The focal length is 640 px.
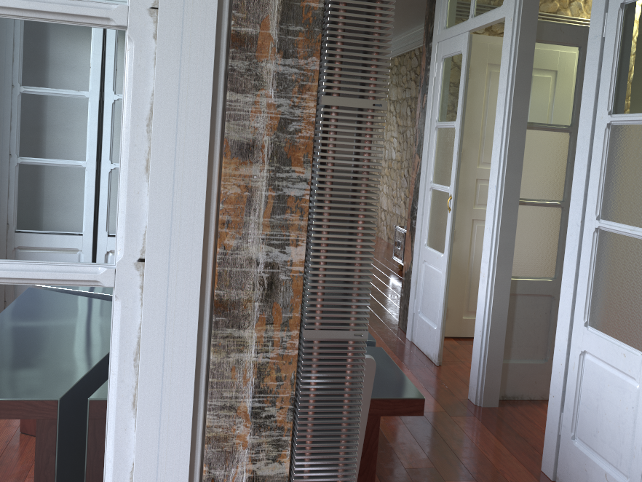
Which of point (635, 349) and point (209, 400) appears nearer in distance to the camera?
point (209, 400)

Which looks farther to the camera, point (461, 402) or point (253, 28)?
point (461, 402)

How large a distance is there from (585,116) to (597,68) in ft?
0.67

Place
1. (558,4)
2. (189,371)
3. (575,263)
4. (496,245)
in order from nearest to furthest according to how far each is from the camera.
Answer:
(189,371)
(575,263)
(496,245)
(558,4)

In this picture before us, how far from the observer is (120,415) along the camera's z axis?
113 cm

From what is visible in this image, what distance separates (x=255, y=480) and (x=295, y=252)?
16.2 inches

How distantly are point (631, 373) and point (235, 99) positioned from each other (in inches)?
80.3

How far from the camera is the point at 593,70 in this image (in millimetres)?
2688

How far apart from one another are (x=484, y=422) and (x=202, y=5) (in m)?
3.01

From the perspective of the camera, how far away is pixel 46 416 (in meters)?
1.12

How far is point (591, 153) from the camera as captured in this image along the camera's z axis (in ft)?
8.92

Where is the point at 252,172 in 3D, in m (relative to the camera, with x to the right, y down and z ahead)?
(-0.12, -0.11, 1.08)

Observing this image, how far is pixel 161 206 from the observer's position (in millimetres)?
1070

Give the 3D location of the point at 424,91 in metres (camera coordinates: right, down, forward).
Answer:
(0.78, -1.13, 4.78)

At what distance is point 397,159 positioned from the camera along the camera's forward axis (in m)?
9.38

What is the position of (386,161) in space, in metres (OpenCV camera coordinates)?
(1.01, -1.24, 9.92)

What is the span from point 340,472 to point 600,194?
6.43ft

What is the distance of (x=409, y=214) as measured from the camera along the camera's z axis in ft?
16.5

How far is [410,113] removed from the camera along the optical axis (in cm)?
881

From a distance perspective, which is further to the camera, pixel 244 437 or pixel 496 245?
pixel 496 245

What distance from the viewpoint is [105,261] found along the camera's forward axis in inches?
43.1

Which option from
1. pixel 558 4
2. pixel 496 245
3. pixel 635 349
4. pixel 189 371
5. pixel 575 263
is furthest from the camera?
pixel 558 4

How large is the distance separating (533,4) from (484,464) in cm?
235
